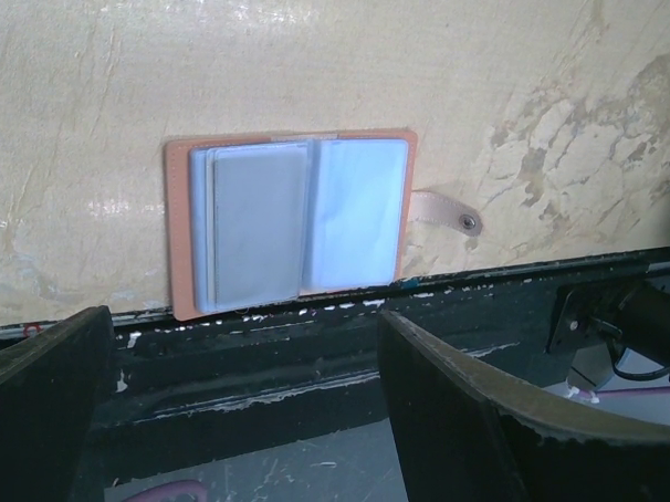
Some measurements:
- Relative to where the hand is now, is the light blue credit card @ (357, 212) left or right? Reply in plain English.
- Looks like right.
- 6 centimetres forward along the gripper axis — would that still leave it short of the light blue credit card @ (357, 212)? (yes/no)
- Yes.
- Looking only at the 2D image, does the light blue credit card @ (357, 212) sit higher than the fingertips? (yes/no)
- Yes.
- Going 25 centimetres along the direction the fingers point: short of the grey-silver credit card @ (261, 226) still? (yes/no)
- No.
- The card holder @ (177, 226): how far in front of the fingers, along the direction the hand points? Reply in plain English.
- 9.8 centimetres from the fingertips.
